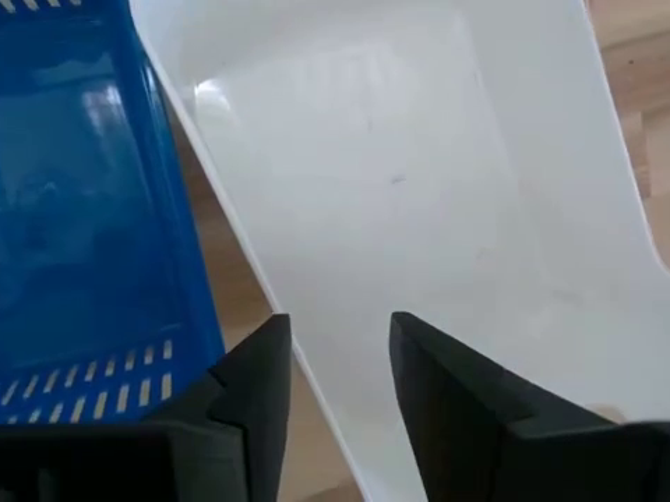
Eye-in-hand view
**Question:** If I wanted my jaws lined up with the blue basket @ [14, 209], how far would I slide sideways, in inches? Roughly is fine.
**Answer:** Left by 5 in.

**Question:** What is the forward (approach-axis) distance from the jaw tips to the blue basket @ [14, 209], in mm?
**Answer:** 66 mm.

